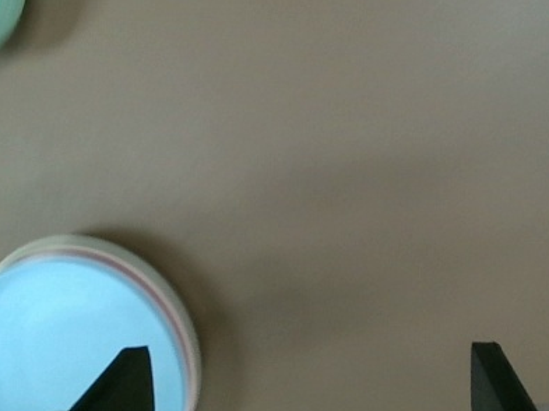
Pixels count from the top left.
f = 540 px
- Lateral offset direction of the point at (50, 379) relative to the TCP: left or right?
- Left.
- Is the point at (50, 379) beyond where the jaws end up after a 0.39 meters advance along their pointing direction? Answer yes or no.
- No.
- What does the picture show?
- A blurry view of a plain brownish-grey surface with a round, light blue object with a pale rim at the lower left, part of a greenish object at the top left corner, and two dark gripper tips at the bottom.
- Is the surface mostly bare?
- Yes, most of the surface is empty.
